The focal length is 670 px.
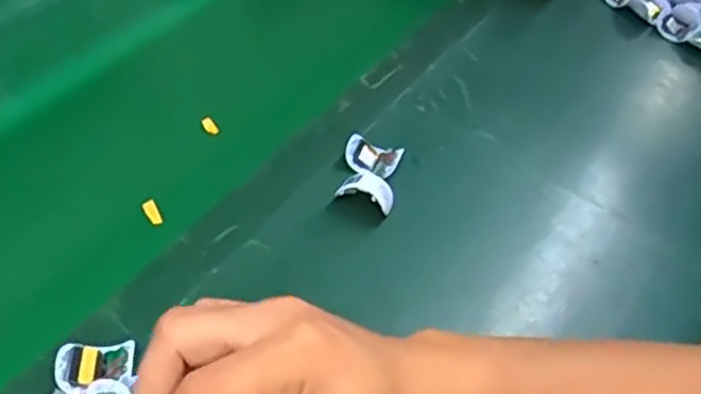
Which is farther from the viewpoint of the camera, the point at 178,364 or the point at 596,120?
the point at 596,120

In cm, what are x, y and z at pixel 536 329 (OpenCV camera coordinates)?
(12.8, 9.1, 46.2)

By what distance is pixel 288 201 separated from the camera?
1.628ft

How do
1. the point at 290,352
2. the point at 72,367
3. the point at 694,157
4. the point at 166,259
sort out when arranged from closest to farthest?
1. the point at 290,352
2. the point at 72,367
3. the point at 166,259
4. the point at 694,157

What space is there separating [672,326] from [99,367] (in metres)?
0.38

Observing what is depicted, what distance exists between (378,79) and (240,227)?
0.706 ft

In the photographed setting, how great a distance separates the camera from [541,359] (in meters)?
0.36

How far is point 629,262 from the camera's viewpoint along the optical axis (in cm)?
50.1

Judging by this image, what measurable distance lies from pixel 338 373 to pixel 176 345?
7.0 cm

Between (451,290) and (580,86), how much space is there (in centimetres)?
29.0

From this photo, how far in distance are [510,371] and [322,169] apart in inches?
9.21

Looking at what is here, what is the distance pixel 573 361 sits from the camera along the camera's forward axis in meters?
0.36

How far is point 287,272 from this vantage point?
46.7 centimetres

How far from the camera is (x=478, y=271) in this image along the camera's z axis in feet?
1.59

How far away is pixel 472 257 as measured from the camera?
1.611 ft

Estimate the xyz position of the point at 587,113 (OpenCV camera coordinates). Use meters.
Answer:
(0.221, -0.078, 0.619)

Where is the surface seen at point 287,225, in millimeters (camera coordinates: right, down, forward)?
(-45, 20, 482)

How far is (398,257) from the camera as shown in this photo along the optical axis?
1.582 feet

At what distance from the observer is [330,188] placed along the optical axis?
0.51 m

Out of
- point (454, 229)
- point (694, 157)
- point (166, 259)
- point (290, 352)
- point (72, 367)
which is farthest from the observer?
point (694, 157)

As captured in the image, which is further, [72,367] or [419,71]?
[419,71]

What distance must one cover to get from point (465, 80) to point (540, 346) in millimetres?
309

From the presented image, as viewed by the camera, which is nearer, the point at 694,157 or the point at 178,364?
the point at 178,364
